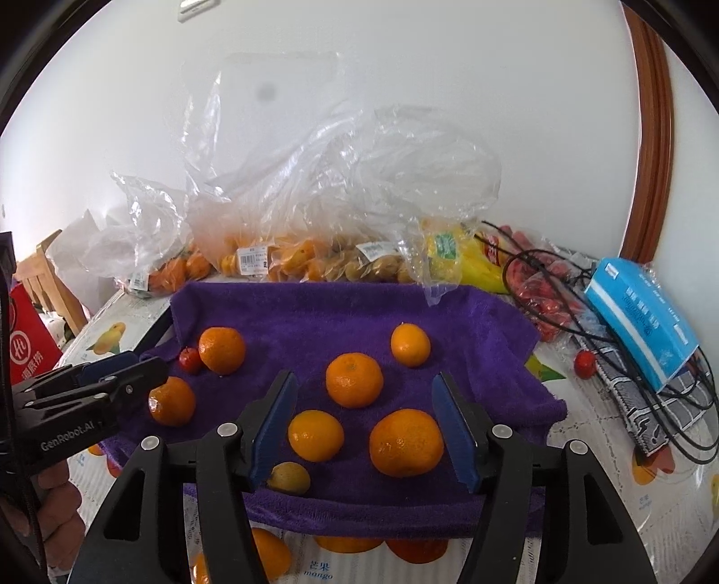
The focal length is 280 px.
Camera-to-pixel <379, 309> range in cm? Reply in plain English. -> Close to 27.4 cm.
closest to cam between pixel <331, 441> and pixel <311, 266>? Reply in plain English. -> Looks like pixel <331, 441>.
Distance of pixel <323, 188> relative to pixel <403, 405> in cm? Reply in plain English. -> approx 20.8 cm
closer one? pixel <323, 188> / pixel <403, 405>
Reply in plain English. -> That's pixel <403, 405>.
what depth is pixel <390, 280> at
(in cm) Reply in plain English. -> Pixel <390, 280> sits about 31.5 cm away.
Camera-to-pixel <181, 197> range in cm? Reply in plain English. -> It's 23.8 cm away.
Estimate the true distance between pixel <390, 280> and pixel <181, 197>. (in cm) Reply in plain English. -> Estimated: 25.9 cm.
